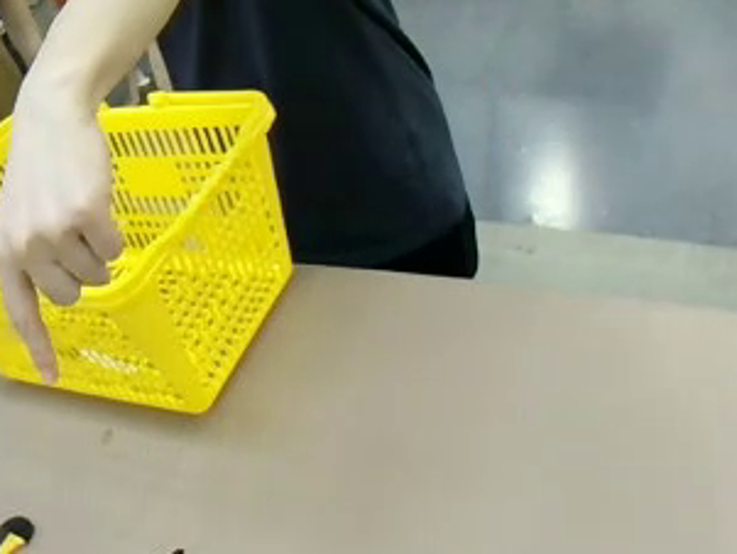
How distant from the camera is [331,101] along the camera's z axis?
3.088ft

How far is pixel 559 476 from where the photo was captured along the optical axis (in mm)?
627

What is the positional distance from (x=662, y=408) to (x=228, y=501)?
13.70 inches

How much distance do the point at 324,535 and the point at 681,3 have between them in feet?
9.383

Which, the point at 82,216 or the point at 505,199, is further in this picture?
the point at 505,199

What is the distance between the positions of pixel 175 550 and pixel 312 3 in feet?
1.799

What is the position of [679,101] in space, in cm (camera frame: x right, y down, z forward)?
(93.6, -54.5, 254.5)

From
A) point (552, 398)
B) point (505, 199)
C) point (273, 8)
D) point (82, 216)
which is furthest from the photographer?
point (505, 199)

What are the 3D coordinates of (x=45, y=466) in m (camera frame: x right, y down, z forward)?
(-0.299, 0.171, 0.769)

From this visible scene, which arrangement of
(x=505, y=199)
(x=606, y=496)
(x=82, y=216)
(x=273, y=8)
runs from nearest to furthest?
(x=82, y=216) < (x=606, y=496) < (x=273, y=8) < (x=505, y=199)

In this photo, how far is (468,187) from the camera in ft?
8.168

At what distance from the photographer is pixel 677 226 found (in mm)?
2176

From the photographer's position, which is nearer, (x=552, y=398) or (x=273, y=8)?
(x=552, y=398)

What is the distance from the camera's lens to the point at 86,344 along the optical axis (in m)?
0.706

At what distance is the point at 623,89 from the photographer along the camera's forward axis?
2.670 m

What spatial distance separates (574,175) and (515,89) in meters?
0.508

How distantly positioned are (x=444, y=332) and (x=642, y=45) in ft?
7.835

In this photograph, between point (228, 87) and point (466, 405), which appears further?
point (228, 87)

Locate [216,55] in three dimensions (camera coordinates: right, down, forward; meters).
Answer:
(-0.161, -0.246, 0.946)

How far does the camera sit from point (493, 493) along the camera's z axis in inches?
24.75

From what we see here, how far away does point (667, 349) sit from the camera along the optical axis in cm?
68.4

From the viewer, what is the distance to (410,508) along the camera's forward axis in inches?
25.10

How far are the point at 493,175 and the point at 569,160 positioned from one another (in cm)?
22.1
